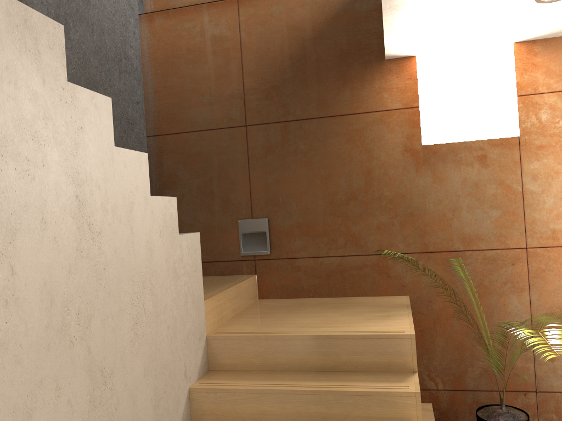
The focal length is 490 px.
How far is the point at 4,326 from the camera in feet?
4.11

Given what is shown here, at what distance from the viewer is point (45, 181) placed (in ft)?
4.71

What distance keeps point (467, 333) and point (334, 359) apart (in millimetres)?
1256

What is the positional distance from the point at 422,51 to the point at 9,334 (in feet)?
9.32

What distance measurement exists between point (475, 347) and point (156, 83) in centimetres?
292

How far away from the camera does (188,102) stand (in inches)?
142

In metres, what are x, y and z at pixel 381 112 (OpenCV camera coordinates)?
(0.68, -0.67, 3.30)

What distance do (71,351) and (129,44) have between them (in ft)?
8.71

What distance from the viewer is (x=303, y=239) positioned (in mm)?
3428

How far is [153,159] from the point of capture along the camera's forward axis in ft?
12.1

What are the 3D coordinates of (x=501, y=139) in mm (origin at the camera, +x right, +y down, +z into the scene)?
(1416, -457, 3127)

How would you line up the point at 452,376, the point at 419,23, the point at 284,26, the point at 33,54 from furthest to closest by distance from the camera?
the point at 284,26, the point at 452,376, the point at 419,23, the point at 33,54

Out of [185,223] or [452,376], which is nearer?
[452,376]

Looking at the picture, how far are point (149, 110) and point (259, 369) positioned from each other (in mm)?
2175

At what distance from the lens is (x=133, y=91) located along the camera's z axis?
354cm

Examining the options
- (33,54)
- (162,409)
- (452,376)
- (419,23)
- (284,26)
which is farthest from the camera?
(284,26)

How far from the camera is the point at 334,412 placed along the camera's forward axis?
2.13 meters

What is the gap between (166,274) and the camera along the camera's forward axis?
2138 millimetres

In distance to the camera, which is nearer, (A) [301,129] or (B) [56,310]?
(B) [56,310]

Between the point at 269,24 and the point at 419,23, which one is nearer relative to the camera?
the point at 419,23

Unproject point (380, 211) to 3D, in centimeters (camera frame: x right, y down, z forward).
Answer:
(68, 1, 330)

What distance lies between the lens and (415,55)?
324 cm

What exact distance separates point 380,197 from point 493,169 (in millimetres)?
737
